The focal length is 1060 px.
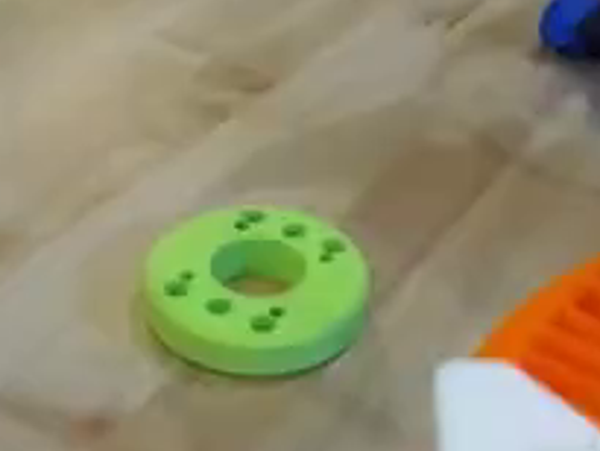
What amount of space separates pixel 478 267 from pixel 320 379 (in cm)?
10.3

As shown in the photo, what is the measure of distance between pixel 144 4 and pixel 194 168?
18.7 cm

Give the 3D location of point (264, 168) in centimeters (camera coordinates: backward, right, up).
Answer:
(-52.2, -1.6, 2.8)

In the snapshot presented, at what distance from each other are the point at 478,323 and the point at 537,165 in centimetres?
13.6

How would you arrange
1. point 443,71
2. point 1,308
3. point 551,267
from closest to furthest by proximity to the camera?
point 1,308 → point 551,267 → point 443,71

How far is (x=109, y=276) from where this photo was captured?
448 millimetres

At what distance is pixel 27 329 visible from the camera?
16.51 inches

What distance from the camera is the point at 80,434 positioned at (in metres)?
0.377

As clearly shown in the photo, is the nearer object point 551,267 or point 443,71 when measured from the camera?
point 551,267

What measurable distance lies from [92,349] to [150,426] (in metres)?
0.046

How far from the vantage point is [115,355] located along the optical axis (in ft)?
1.344

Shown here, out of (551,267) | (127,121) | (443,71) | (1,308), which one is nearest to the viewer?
(1,308)

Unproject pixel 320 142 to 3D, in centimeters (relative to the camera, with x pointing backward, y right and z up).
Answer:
(-54.7, 1.1, 4.3)

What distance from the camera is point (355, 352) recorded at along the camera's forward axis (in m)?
0.418

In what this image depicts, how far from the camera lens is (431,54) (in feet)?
2.092

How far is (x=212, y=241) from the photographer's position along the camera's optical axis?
1.438ft

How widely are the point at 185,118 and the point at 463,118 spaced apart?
149 mm

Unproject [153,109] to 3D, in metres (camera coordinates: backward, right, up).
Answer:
(-0.560, -0.075, 0.060)

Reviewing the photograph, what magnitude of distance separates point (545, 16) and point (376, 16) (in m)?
0.108

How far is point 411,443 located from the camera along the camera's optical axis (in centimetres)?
38.0

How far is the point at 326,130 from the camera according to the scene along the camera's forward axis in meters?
0.555

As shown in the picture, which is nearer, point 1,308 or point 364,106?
point 1,308

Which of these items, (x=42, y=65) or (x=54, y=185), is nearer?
(x=54, y=185)
